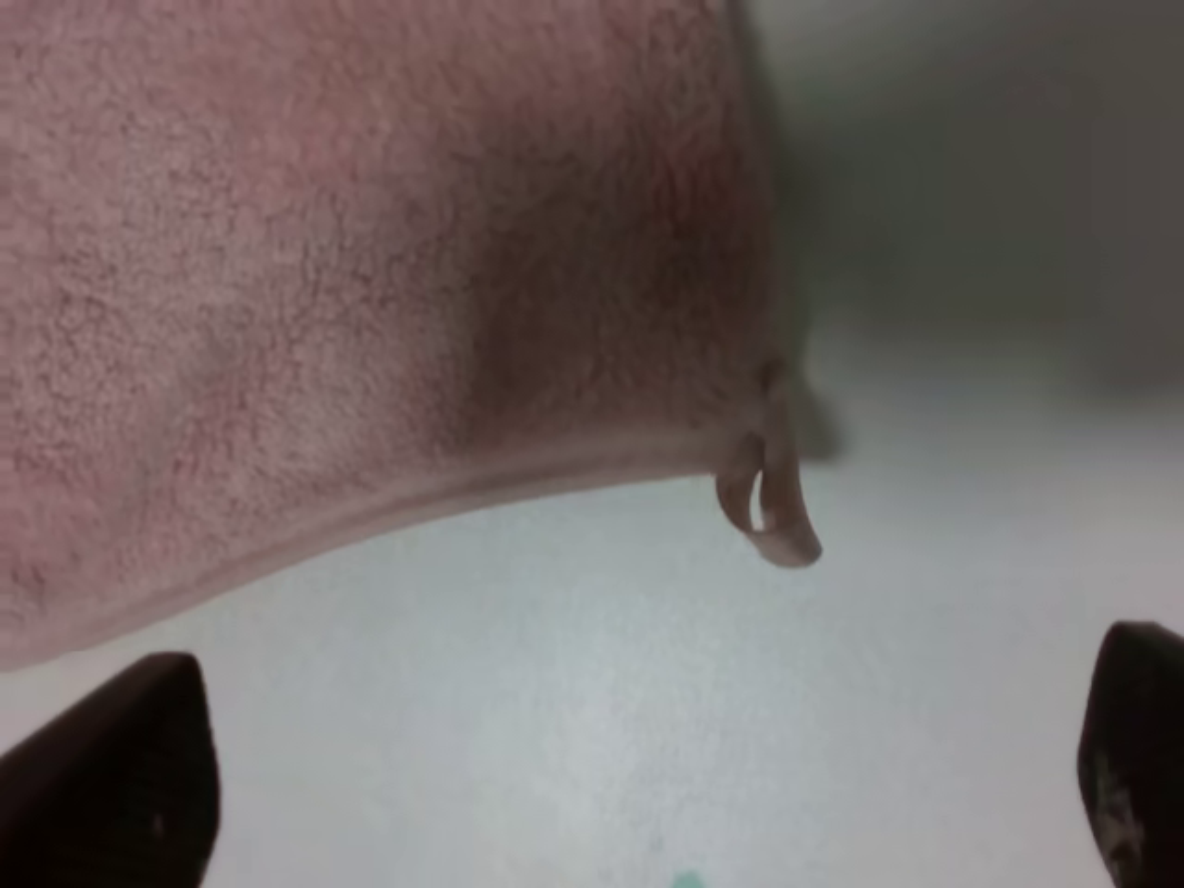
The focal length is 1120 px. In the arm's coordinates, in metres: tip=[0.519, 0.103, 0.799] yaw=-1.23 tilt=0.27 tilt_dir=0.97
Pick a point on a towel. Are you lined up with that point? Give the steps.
Towel: pixel (363, 267)
Going straight down, the gripper lands at: (682, 557)
Offset right in the picture ≈ -0.051 m
Offset up in the picture ≈ 0.049 m
Picture right, in the arm's axes = (cos(yaw), sin(yaw)) = (cos(-1.23), sin(-1.23)) = (0.334, -0.942)
Picture up, in the arm's axes = (-sin(yaw), cos(yaw)) = (0.942, 0.334)
Move = offset right × picture right + offset up × picture up = -0.051 × (0.334, -0.942) + 0.049 × (0.942, 0.334) = (0.029, 0.064) m
New position = tip + move = (0.519, 0.103) + (0.029, 0.064) = (0.548, 0.167) m
Length of the move = √(0.029² + 0.064²) = 0.070 m
Lined up (within 0.02 m)? 0.070 ≥ 0.02, so no
